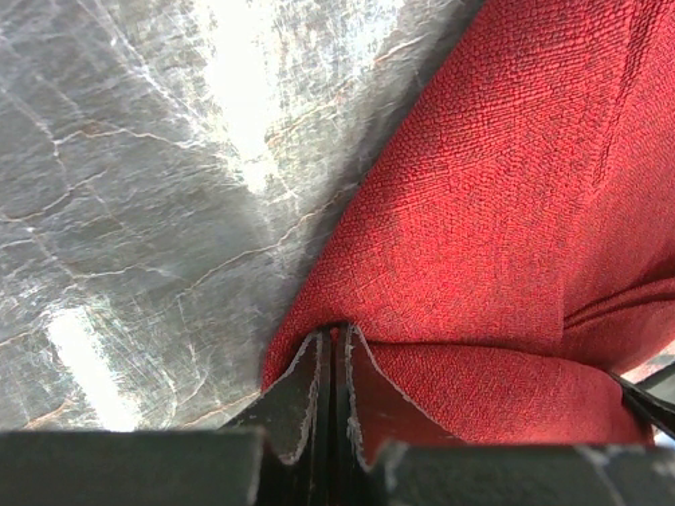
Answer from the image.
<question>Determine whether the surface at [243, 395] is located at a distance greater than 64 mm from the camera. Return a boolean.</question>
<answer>true</answer>
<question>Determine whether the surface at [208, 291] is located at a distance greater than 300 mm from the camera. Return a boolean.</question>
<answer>false</answer>
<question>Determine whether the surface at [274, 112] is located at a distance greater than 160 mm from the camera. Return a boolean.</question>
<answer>false</answer>
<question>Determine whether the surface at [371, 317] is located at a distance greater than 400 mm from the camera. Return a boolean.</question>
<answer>false</answer>
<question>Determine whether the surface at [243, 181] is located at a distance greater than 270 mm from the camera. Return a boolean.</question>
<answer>false</answer>
